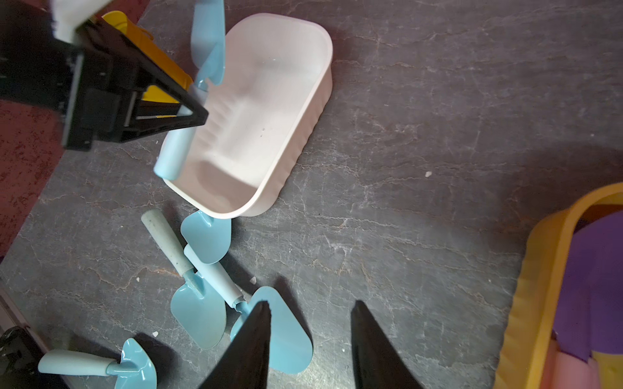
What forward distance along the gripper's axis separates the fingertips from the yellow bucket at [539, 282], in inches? 2.2 inches
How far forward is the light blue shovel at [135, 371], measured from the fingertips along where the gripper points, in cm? 9.2 centimeters
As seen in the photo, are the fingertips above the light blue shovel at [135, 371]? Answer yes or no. yes
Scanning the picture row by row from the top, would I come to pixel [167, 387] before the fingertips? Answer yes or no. no
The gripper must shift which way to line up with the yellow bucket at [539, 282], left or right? right
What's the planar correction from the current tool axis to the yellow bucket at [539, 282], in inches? right 6.7 inches, down 1.6 inches
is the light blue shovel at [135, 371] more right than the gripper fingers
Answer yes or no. no
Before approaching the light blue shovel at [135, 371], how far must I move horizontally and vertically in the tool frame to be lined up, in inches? left 8.9 inches, down 9.4 inches
